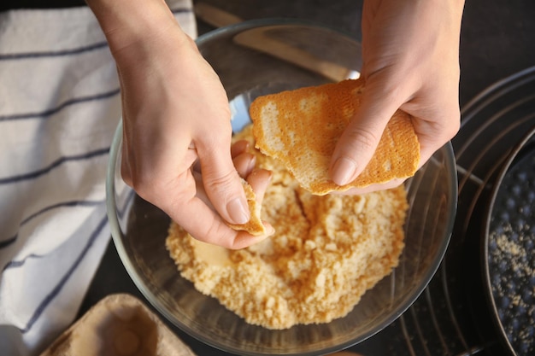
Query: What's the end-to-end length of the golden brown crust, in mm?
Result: approx. 110 millimetres
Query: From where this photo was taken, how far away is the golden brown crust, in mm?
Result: approx. 517 millimetres
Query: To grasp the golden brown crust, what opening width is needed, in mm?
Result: approx. 72 millimetres
